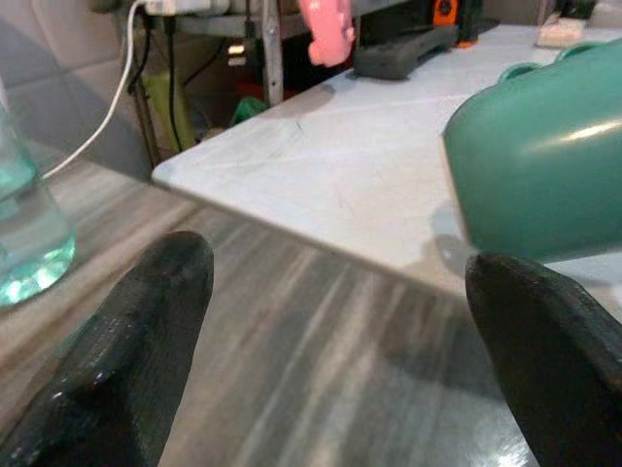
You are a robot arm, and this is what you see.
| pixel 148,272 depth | 0.07 m. |
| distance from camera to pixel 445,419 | 0.15 m. |
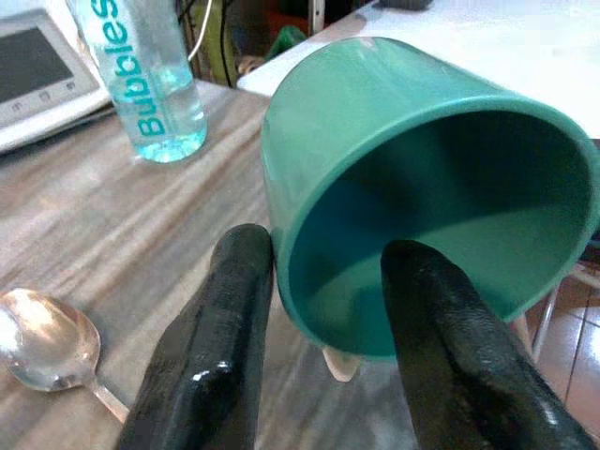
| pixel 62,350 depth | 0.19 m. |
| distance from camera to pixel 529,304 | 0.10 m. |
